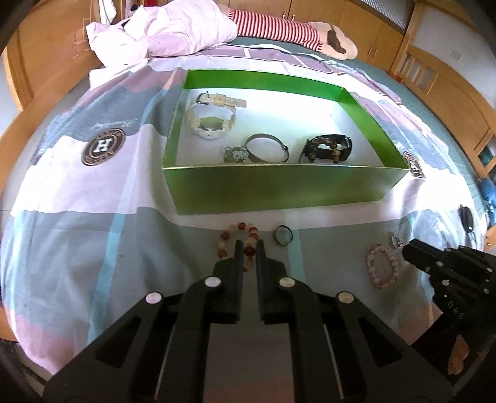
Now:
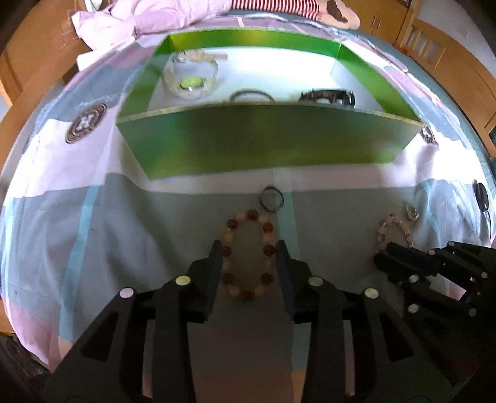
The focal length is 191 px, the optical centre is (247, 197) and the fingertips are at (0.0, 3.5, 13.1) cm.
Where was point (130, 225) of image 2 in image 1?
[166, 255]
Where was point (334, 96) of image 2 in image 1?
[334, 142]
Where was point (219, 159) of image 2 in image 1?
[242, 202]
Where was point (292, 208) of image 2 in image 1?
[299, 242]
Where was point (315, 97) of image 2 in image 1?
[318, 143]
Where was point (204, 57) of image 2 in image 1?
[225, 102]
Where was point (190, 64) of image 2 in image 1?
[211, 106]
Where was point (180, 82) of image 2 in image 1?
[200, 122]
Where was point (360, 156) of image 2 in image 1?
[355, 197]
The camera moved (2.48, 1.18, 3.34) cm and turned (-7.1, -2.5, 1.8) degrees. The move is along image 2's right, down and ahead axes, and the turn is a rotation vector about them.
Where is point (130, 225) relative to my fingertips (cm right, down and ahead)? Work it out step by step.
In image 1: (166, 255)
Lens distortion: too large to triangulate
Estimated depth ≈ 12.0 cm
Right of the camera ≈ -8.6 cm
Down from the camera ≈ 2.0 cm
Offset = (right, down, depth) − fingertips = (-8.6, 2.0, 12.0) − (0.0, 3.5, 13.1) = (-8.6, -1.5, -1.1) cm
Would the fingertips close on that exact spot? no
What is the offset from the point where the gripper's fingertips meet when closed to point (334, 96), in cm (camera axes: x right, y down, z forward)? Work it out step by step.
In image 1: (334, 142)
Lens distortion: too large to triangulate
Estimated depth ≈ 18.6 cm
Right of the camera ≈ 10.2 cm
Down from the camera ≈ -11.9 cm
Offset = (right, down, depth) − fingertips = (10.2, -11.9, 18.6) − (0.0, 3.5, 13.1) = (10.2, -15.4, 5.5) cm
Would the fingertips close on that exact spot? no
